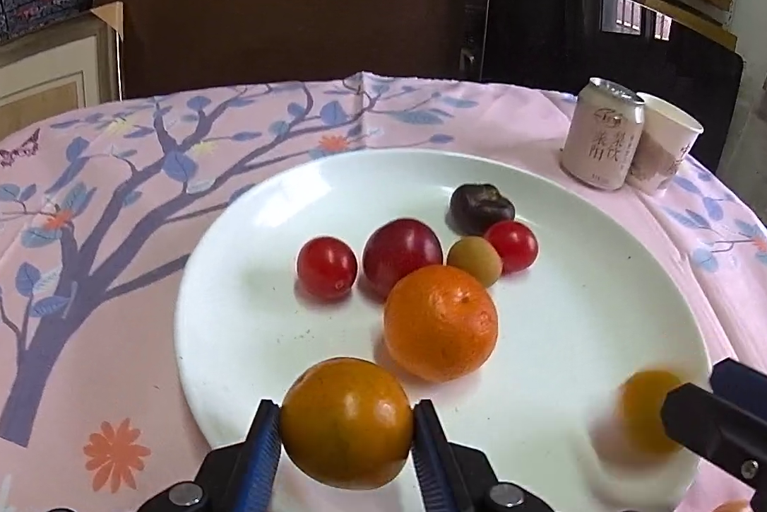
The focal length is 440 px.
The white plate @ (224, 293) lands on which side, left or right, if the image is flipped top-to-bottom?
Answer:
left
Suppose the image is mirrored across its vertical midline. Is the white plate @ (224, 293) then left or right of centre?
Answer:
right
